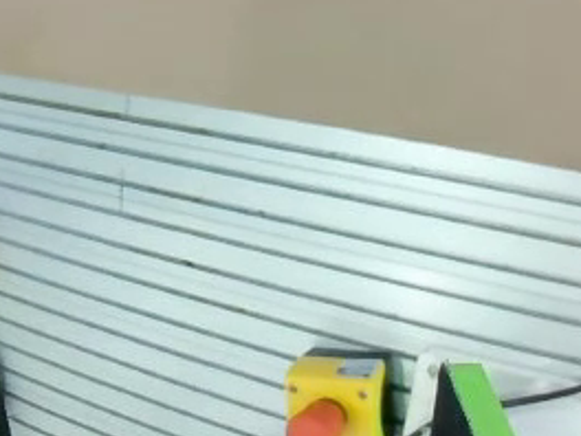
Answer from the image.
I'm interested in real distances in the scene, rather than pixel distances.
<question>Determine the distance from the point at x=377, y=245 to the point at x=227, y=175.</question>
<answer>139 mm.</answer>
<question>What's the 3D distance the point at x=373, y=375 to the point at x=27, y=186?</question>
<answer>388 mm.</answer>
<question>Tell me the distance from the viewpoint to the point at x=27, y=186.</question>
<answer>760 mm.</answer>
